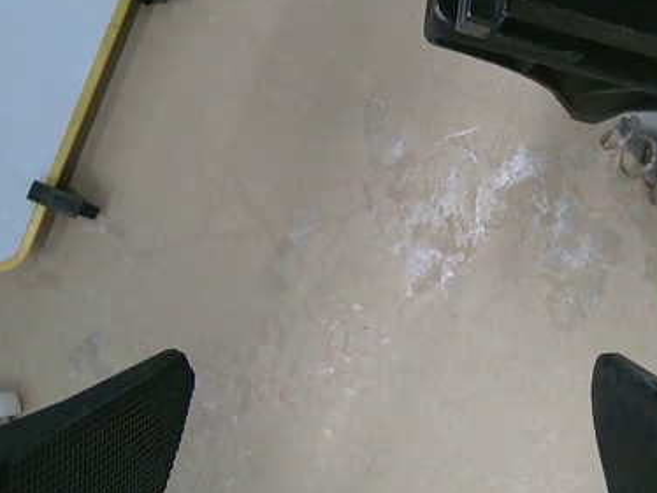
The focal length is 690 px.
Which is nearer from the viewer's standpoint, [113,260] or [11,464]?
[11,464]

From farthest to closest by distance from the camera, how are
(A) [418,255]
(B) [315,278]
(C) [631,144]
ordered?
1. (B) [315,278]
2. (A) [418,255]
3. (C) [631,144]

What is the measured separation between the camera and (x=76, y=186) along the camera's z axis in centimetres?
49.0

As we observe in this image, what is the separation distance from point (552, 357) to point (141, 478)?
0.269 m

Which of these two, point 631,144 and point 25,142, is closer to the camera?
point 631,144

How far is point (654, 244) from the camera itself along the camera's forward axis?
0.329 m

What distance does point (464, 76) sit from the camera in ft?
1.241

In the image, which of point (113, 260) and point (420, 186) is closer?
point (420, 186)

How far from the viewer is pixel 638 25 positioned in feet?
0.620

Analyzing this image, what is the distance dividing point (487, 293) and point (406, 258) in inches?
1.99

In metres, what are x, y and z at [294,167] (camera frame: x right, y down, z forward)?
(-0.019, -0.048, 0.421)

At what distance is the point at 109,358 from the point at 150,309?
0.045m

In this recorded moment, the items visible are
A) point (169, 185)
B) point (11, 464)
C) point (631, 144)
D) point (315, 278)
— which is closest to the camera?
point (11, 464)

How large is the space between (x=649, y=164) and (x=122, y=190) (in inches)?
13.00

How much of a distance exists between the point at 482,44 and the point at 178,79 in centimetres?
29.2

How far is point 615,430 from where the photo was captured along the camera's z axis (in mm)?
123

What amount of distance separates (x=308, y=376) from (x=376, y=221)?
10.0 centimetres

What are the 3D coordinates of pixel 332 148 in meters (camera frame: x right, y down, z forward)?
(0.004, -0.058, 0.410)

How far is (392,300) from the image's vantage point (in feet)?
1.273

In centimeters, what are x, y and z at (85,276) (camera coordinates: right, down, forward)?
(-16.0, 2.0, 48.2)

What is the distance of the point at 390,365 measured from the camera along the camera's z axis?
1.267ft

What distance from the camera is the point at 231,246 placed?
0.435m

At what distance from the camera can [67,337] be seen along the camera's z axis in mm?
485
